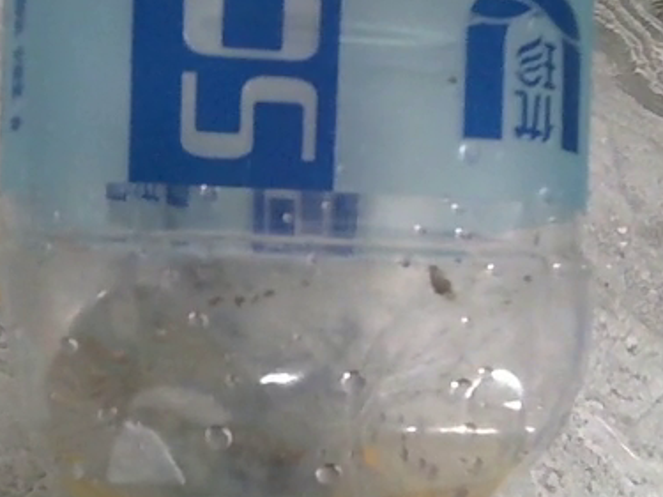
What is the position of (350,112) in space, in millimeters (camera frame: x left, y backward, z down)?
(-2, -68, -13)

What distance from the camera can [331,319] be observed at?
69 millimetres

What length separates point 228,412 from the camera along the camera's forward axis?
0.067 meters

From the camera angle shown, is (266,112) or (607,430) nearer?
(266,112)

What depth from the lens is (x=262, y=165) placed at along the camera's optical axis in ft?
0.220

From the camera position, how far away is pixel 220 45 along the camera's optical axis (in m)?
0.066

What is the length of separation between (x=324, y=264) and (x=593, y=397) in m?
0.075

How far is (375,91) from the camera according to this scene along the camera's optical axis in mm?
68

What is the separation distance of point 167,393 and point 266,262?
1.7 centimetres

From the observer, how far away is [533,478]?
0.394 ft

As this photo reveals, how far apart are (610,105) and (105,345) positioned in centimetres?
9.8

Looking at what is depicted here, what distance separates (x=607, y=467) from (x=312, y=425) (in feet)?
0.255

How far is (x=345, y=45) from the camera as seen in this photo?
6.8cm

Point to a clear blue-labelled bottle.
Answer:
[294, 223]

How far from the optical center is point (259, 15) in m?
0.066

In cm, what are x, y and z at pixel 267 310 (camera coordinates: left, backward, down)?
(0.6, -6.9, 0.6)

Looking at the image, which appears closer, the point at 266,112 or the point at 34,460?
the point at 266,112
